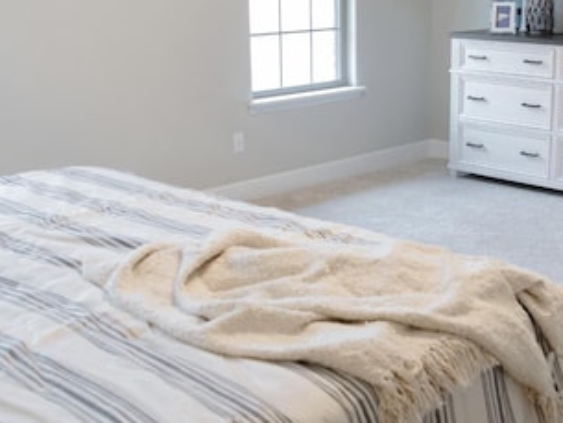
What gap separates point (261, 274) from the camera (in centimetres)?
179

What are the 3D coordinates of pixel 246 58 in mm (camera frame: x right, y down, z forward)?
(-183, -807, 4711)

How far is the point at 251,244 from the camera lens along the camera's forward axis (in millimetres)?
1945

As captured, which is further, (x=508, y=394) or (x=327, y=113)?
(x=327, y=113)

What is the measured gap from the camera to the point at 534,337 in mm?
1640

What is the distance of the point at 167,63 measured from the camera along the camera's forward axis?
14.4ft

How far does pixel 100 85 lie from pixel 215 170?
0.81 m

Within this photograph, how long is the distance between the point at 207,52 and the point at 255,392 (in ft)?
11.0

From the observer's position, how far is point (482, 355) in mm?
1544

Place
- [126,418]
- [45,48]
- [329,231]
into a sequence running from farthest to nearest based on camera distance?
[45,48]
[329,231]
[126,418]

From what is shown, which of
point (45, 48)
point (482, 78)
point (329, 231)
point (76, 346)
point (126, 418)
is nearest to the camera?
point (126, 418)

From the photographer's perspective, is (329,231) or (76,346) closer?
(76,346)

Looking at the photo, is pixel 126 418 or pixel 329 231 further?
pixel 329 231

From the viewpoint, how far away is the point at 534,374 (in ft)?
5.17

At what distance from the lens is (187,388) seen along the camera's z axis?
1396 mm

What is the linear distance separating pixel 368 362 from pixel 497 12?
3.93 metres

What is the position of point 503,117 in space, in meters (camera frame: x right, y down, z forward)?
(1.22, -0.52, 4.83)

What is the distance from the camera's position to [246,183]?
4.84 meters

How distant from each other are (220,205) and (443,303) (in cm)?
95

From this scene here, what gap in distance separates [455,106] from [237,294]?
11.9 ft

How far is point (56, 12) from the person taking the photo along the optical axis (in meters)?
3.95

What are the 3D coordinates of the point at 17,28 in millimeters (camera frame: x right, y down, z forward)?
(-1103, -771, 3841)

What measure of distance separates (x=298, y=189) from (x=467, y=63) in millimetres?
1192
